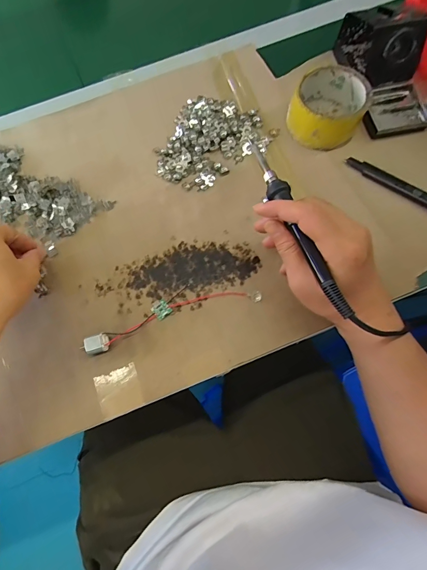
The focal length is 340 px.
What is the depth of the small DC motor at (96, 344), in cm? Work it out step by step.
Edge pixels: (83, 343), (110, 343)
Physical size ≈ 2.9 cm
Size in the image = 110 - 83 = 27 px
Depth = focal length × physical size / size in the image = 340 × 2.9 / 27 = 36.5 cm
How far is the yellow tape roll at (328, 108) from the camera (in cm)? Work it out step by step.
Edge pixels: (349, 67), (305, 147)
Physical size ≈ 11.1 cm
Size in the image = √((349 - 305)² + (147 - 67)²) = 91 px
Depth = focal length × physical size / size in the image = 340 × 11.1 / 91 = 41.5 cm
